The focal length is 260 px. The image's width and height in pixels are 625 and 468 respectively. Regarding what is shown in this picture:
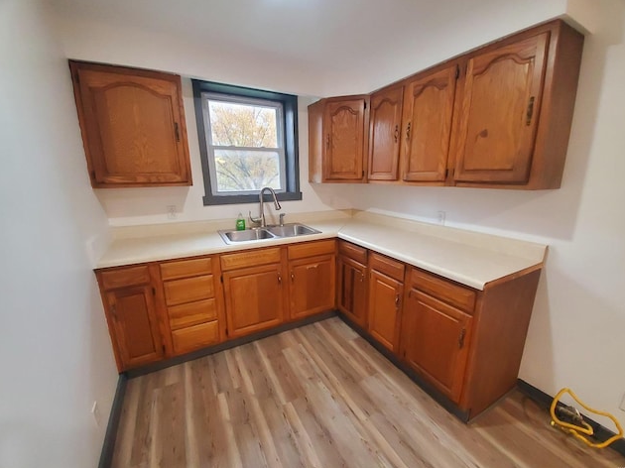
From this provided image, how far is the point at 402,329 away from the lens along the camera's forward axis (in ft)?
6.05

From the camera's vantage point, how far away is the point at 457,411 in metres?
1.56

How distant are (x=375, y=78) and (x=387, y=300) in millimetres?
1793

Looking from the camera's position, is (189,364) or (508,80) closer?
(508,80)

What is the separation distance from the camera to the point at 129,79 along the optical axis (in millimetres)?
1759

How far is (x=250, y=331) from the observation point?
2205mm

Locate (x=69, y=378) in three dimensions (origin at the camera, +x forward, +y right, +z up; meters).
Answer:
(1.09, -1.00, -0.60)

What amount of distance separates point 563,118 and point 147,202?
2.79 metres

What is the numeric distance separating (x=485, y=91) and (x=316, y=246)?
1.57m

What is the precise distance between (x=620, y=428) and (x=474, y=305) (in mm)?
970

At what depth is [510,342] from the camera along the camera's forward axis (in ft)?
5.20

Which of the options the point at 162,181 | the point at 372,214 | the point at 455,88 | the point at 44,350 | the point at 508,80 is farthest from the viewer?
the point at 372,214

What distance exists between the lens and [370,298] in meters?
2.12

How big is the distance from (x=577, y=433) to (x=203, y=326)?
94.6 inches

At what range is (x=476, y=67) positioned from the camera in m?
1.49

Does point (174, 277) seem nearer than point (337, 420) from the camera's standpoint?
No

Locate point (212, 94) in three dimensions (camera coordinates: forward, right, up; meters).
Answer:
(2.31, -0.88, 1.22)

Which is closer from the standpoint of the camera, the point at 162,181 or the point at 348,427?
the point at 348,427

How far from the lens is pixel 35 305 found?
926mm

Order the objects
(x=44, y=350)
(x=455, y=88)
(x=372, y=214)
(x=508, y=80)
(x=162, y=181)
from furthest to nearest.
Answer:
1. (x=372, y=214)
2. (x=162, y=181)
3. (x=455, y=88)
4. (x=508, y=80)
5. (x=44, y=350)

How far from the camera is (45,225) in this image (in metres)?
1.09

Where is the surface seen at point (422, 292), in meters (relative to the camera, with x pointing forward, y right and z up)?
(1.66, 0.70, -0.37)

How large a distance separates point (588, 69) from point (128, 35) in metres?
2.64
